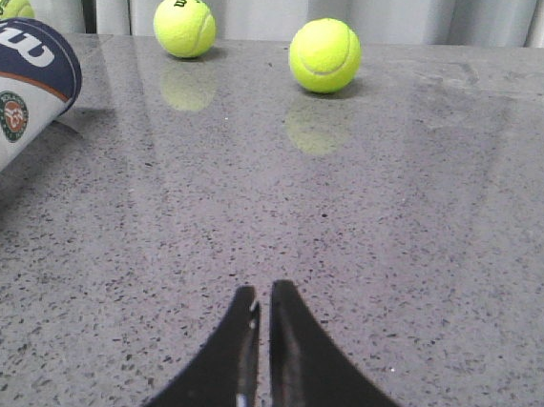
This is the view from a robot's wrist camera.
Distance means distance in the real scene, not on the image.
Pixel <338, 372> lies at a distance from pixel <301, 204> of about 20 centimeters.
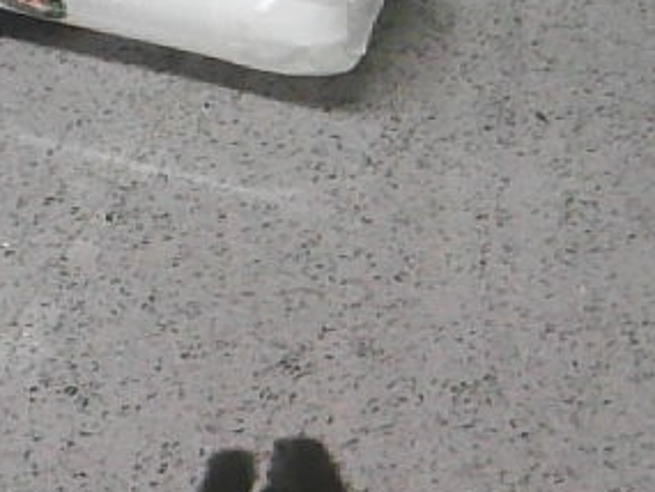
Pixel <469, 88> lies at a distance from pixel <538, 297> of about 9 centimeters.
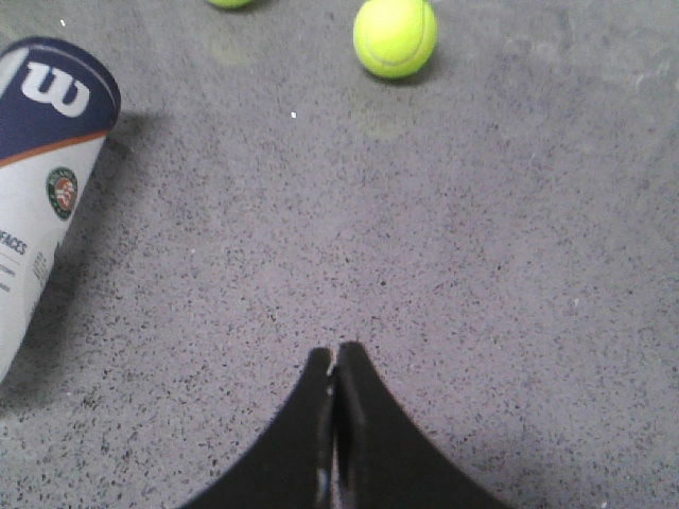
Pixel <264, 332> lies at a distance from pixel <149, 110> of about 21 centimeters.
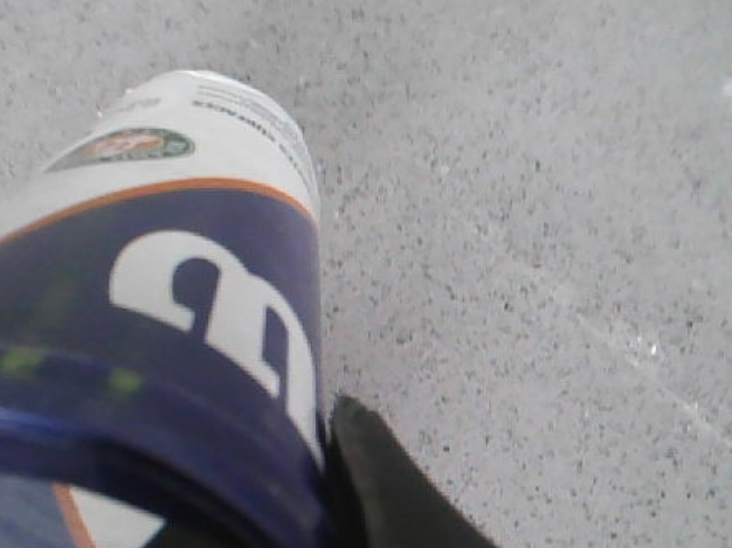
Pixel <80, 451> lies at a distance from pixel <17, 497> of about 4 centimeters.
